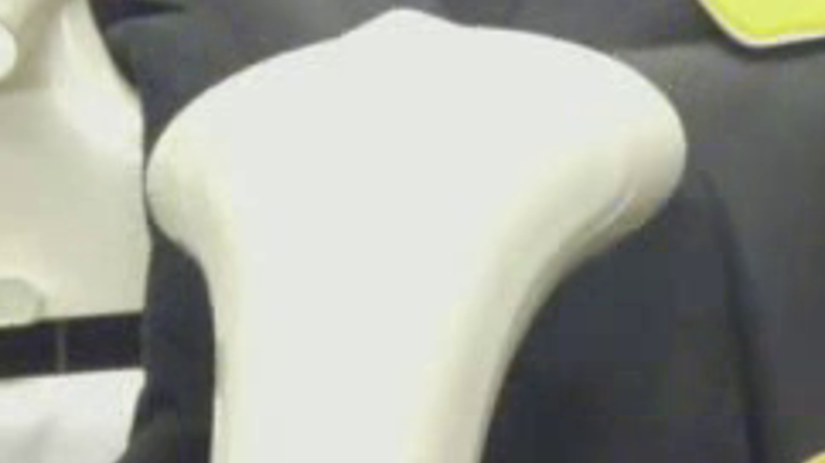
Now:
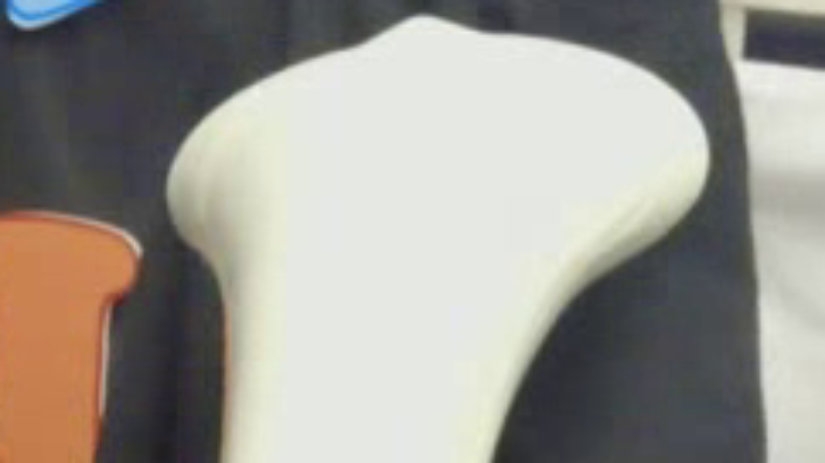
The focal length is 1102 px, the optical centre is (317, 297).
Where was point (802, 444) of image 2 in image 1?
out of view
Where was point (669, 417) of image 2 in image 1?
out of view
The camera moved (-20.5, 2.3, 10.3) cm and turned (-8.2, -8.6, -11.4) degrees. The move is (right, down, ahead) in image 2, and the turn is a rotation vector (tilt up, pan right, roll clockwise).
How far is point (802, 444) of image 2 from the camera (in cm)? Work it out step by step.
In image 1: out of view, so can't triangulate
Depth by eye ≈ 21.8 cm
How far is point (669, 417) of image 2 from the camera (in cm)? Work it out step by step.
In image 1: out of view, so can't triangulate
Depth by eye ≈ 21.1 cm
